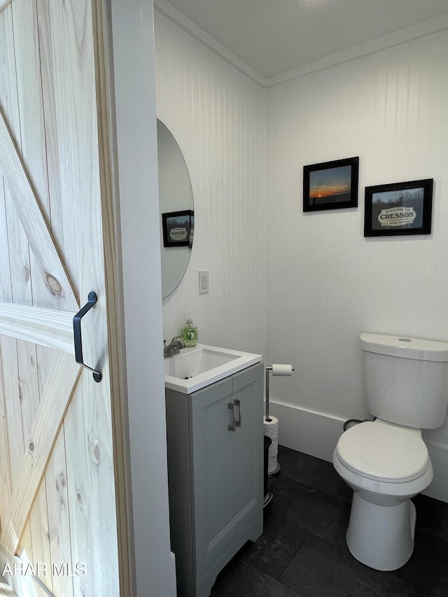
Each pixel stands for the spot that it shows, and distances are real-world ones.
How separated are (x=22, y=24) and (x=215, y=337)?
1556mm

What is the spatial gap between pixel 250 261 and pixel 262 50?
1.20 meters

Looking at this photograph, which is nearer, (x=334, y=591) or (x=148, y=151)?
(x=148, y=151)

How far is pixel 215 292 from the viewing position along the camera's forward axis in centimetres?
205

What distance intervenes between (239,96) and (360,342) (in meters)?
1.64

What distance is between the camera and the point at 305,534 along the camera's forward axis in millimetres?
1663

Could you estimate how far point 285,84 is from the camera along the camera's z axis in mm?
2240

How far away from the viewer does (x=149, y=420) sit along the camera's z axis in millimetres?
958

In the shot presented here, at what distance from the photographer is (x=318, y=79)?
211 centimetres

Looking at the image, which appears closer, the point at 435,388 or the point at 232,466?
the point at 232,466

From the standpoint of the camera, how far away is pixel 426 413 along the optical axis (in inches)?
69.3

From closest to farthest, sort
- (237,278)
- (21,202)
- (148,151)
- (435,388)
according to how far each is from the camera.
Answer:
(148,151) → (21,202) → (435,388) → (237,278)

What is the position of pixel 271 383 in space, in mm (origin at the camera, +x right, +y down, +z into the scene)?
(337, 604, 2506)

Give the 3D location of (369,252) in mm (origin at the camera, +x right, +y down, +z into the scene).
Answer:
(846, -268, 2037)

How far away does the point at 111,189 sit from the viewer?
825 mm

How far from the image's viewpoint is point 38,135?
1006 millimetres

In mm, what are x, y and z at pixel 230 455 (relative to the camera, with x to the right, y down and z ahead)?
(27, 629, 1409)

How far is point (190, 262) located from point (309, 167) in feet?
3.26

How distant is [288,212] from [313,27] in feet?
3.19

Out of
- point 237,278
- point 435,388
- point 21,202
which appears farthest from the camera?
point 237,278

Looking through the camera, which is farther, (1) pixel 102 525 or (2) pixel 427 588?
(2) pixel 427 588

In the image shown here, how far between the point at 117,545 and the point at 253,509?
2.72 feet

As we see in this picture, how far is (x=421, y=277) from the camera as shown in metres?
1.89
